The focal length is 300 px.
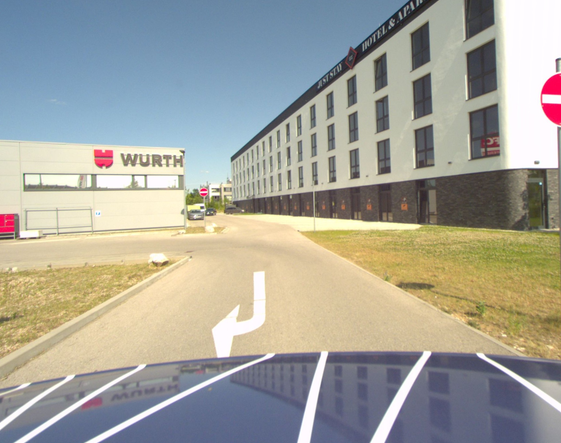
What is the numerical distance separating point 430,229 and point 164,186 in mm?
20701

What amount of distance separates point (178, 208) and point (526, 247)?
2409 centimetres

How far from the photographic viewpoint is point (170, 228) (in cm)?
2659

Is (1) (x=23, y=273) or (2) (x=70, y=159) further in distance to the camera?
(2) (x=70, y=159)

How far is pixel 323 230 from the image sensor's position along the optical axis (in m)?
19.1

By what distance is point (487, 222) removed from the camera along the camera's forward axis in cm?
1372

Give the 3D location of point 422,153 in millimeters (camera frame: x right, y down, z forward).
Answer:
(9049, -4292, 17774)

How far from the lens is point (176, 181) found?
26.5 metres

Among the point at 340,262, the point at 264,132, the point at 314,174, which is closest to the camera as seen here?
the point at 340,262

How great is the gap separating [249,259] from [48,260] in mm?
9083

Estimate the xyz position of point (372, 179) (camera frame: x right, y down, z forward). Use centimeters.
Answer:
(737, -329, 2287)

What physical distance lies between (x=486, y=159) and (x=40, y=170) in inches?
1128

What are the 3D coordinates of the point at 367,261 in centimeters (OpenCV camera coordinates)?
(252, 113, 840)

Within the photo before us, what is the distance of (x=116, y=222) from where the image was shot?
25382 millimetres

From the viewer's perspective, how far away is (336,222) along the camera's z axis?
24.7m

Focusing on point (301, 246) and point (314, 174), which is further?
point (314, 174)

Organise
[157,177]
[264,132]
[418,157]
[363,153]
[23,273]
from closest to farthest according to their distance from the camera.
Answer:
[23,273] < [418,157] < [363,153] < [157,177] < [264,132]

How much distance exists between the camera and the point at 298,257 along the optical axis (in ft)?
33.8

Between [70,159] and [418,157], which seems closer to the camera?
[418,157]

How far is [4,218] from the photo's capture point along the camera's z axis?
75.3ft

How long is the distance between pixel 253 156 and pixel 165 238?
142ft

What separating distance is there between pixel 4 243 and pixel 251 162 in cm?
4361

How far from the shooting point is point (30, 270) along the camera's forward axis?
1127 centimetres
